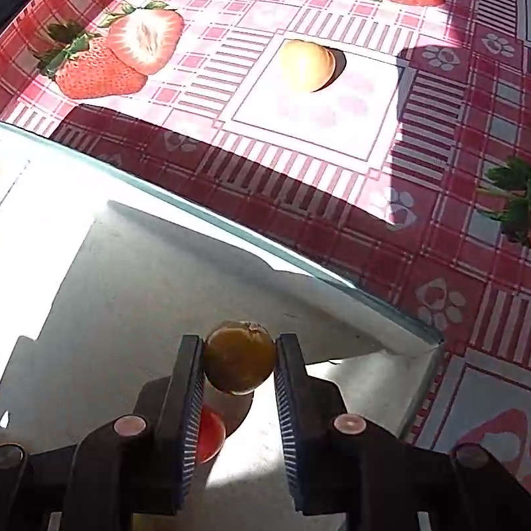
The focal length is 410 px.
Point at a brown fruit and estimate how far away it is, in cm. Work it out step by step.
Position in the image: (240, 351)
Endpoints: (239, 321), (239, 394)
Size in the image = 394 - 321 = 73 px
Physical size ≈ 2.1 cm
Depth = focal length · physical size / size in the image = 410 · 2.1 / 73 = 11.8 cm
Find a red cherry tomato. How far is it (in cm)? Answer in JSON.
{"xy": [211, 429], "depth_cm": 11.9}
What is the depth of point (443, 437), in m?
0.113
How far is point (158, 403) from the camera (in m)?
0.088
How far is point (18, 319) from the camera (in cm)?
16.0
